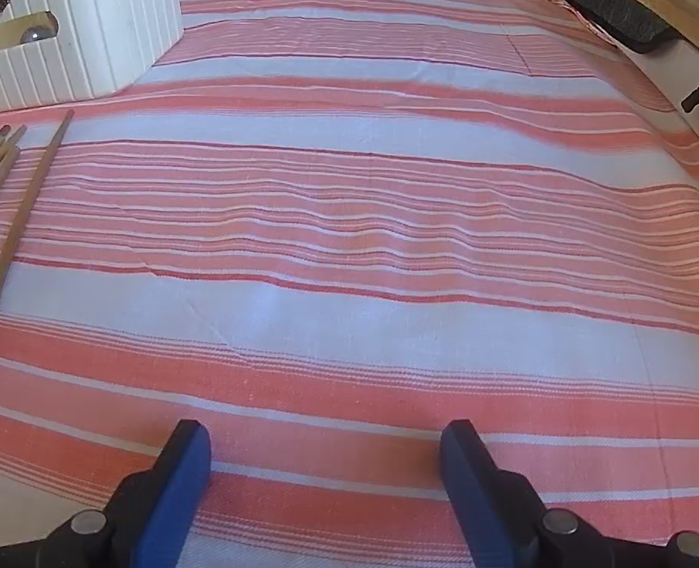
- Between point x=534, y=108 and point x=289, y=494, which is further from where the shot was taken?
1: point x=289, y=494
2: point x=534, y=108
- 2
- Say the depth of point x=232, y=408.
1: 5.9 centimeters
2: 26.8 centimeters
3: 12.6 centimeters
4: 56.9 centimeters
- 3
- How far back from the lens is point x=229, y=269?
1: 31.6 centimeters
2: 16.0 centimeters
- 2
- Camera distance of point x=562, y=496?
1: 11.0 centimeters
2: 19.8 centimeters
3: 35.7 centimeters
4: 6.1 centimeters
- 1
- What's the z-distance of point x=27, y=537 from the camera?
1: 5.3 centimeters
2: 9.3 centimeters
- 2
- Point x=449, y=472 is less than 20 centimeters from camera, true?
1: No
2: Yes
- 2
